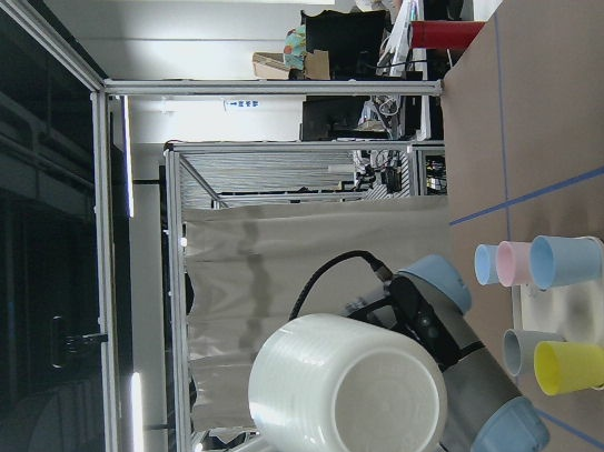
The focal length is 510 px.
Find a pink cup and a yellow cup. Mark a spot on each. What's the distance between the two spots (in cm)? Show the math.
Pink cup: at (513, 254), depth ≈ 81.2 cm
Yellow cup: at (567, 367), depth ≈ 68.9 cm
Gap in the image plane ≈ 15.7 cm
Depth gap = 81.2 − 68.9 = 12.3 cm
Distance = √(gap in the image plane² + depth gap²) = √(15.7² + 12.3²) = 19.9 cm
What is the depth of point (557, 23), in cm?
81.5
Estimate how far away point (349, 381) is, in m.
0.298
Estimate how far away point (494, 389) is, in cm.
42.1
